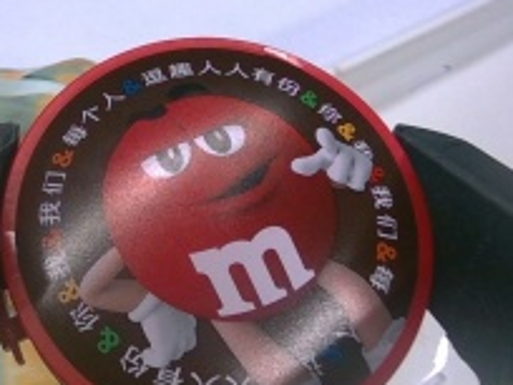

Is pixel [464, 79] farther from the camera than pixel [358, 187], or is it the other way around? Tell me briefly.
My answer is pixel [464, 79].
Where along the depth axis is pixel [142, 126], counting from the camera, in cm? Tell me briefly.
Roughly 8.6 centimetres.
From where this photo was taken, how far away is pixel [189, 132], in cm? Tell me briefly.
Somewhere near 8.7 centimetres.
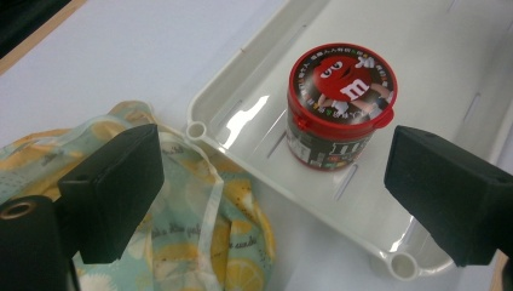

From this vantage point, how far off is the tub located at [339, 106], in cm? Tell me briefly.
15.0 centimetres or so.
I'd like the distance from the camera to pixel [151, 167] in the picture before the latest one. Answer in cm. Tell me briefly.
Roughly 8.3 centimetres from the viewpoint.
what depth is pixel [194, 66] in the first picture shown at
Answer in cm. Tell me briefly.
Around 9.1 centimetres.
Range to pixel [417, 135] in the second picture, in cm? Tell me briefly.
The camera is 8.3 centimetres from pixel [417, 135] in the second picture.
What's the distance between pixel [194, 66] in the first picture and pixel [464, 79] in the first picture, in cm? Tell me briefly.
Straight line: 26.9 centimetres.
